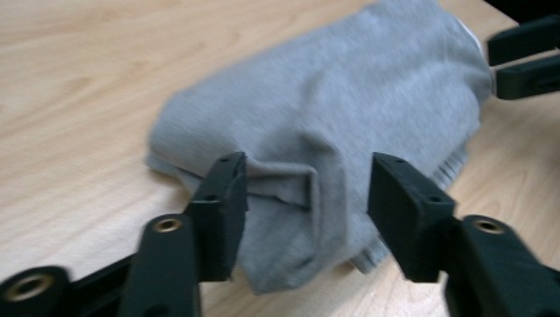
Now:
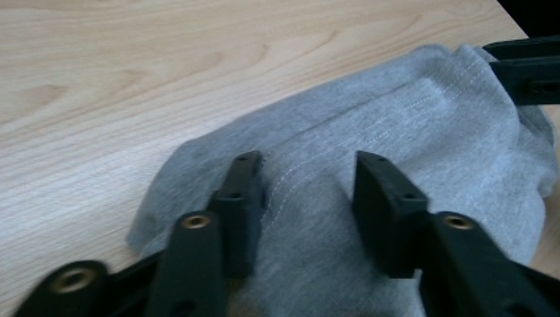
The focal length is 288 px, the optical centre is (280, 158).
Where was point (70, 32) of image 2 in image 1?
[89, 43]
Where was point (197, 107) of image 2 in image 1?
[188, 80]
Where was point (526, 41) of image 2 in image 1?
moved
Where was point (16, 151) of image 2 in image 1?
[62, 119]
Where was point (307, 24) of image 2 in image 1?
[269, 14]
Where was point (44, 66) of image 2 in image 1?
[74, 66]
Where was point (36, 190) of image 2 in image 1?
[78, 142]
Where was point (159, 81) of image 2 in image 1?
[157, 66]
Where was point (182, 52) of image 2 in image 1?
[172, 45]
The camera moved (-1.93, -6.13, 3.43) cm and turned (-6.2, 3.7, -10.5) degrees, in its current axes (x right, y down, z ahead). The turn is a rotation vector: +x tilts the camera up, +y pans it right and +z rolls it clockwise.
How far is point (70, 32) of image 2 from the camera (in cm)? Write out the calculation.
In image 1: (89, 43)
Lens distortion: small
Without the rotation = (89, 43) rotated by (6.2, -3.7, 10.5) degrees = (79, -40)
Parallax in y = -40 - 32 = -72 px
Pixels from centre = -40 - 158 = -198 px
Depth = (focal length * move down - pixels from centre * move ahead) / parallax = (288 * (-6.13) - (-198) * 3.43) / (-72) = (-1765.44 - (-679.14)) / (-72) = -1086.3 / (-72) = 15.1 cm
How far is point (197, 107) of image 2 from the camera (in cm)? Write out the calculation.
In image 1: (188, 80)
Lens distortion: small
Without the rotation = (188, 80) rotated by (6.2, -3.7, 10.5) degrees = (183, 25)
Parallax in y = 25 - 107 = -82 px
Pixels from centre = 25 - 158 = -133 px
Depth = (focal length * move down - pixels from centre * move ahead) / parallax = (288 * (-6.13) - (-133) * 3.43) / (-82) = (-1765.44 - (-456.19)) / (-82) = -1309.25 / (-82) = 16.0 cm
